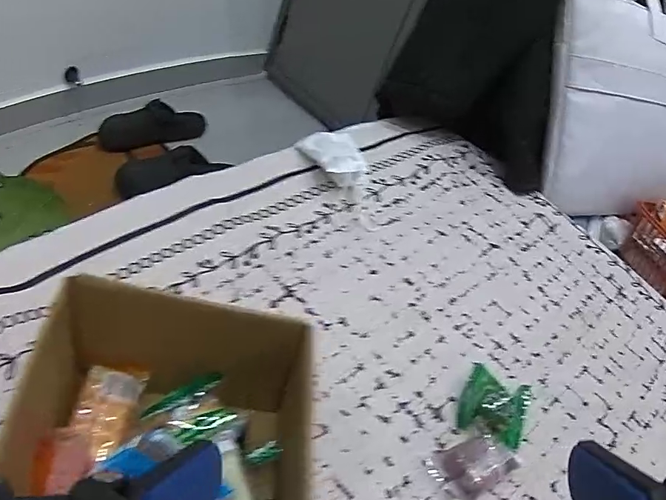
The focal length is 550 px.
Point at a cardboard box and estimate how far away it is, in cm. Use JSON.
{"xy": [99, 320], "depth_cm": 30.7}
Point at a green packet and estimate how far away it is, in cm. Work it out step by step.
Pixel: (485, 404)
Edges: (461, 393), (525, 418)
Size in pixels = sqrt((525 - 461)**2 + (418 - 393)**2) = 69 px
Actual size ~ 5.5 cm
Depth = focal length * actual size / size in pixels = 550 * 5.5 / 69 = 43.8 cm
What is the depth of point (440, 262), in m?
0.539
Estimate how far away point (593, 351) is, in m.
0.527
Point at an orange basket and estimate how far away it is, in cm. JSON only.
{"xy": [650, 250], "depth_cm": 65.3}
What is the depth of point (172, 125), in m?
1.228
